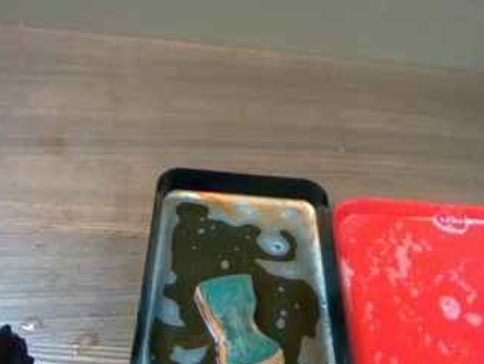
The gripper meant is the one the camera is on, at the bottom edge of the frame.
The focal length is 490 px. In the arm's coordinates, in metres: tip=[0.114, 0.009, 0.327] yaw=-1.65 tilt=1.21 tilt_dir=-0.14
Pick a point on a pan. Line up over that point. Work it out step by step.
Pan: pixel (303, 233)
Spot straight below the gripper: below the picture
Offset right in the picture ≈ 0.090 m
Offset up in the picture ≈ 0.288 m
Picture right, in the arm's axes = (cos(yaw), sin(yaw)) = (cos(-1.65), sin(-1.65)) = (-0.079, -0.997)
Picture up, in the arm's axes = (-sin(yaw), cos(yaw)) = (0.997, -0.079)
Move = offset right × picture right + offset up × picture up = 0.090 × (-0.079, -0.997) + 0.288 × (0.997, -0.079) = (0.280, -0.112) m
Target = tip + move = (0.114, 0.009) + (0.280, -0.112) = (0.394, -0.103) m
Distance to move = √(0.280² + (-0.112)²) = 0.302 m
Already lined up (within 0.02 m)? 0.302 ≥ 0.02, so no
